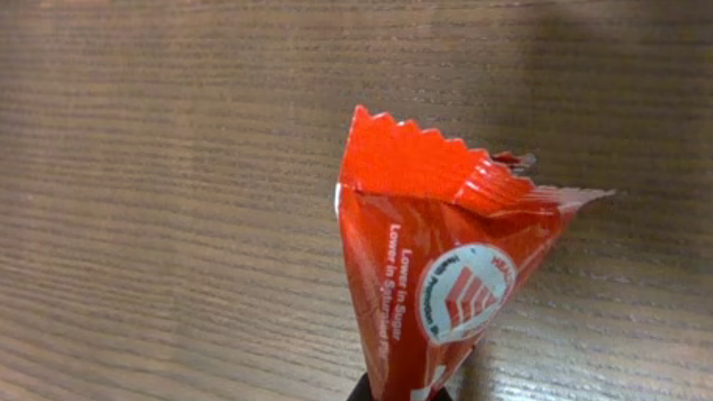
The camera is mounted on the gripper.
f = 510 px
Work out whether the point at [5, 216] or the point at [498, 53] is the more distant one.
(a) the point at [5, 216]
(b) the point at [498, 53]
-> a
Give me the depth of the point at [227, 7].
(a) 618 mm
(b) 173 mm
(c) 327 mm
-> b
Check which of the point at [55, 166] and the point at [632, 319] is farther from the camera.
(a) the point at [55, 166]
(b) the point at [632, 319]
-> a
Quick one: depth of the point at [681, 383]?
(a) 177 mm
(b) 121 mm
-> b
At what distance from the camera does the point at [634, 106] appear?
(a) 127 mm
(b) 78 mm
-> a
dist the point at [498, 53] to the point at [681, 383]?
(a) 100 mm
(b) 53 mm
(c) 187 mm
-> a
